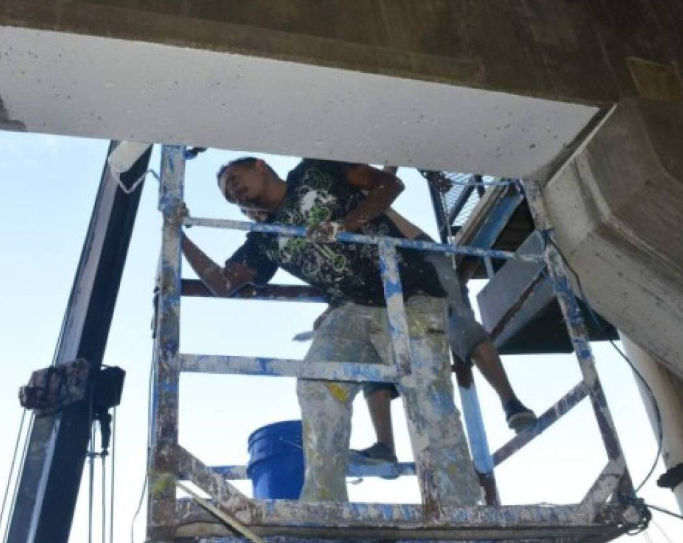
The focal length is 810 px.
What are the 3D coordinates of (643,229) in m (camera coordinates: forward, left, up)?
(3.80, -1.42, 0.20)

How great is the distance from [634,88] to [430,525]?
8.01 ft

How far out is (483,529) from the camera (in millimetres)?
3221

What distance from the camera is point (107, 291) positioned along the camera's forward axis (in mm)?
5144

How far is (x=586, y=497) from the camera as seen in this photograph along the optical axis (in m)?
3.48

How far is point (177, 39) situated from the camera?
10.8ft

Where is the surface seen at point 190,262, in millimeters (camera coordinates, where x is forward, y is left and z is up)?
(4106, 769, 45)

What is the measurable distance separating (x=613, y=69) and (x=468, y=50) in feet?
2.81

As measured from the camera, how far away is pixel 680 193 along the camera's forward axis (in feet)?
12.1

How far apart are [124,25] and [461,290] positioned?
2.34 m

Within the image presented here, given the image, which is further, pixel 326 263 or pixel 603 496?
pixel 326 263

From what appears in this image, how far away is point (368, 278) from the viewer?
13.6 feet

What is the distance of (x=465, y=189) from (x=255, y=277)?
2.51 m

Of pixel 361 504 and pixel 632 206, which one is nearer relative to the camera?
pixel 361 504

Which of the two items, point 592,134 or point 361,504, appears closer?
point 361,504

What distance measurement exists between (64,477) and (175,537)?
185 cm

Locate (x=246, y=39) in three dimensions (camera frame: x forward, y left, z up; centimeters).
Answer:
(340, 40, 98)

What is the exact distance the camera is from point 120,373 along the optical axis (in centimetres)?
489

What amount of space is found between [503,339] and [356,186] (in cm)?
219

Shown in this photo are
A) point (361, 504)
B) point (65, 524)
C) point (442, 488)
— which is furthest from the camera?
point (65, 524)

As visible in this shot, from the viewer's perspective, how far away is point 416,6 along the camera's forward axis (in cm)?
391

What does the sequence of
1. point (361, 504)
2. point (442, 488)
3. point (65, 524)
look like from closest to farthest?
point (361, 504)
point (442, 488)
point (65, 524)

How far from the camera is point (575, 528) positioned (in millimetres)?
3369
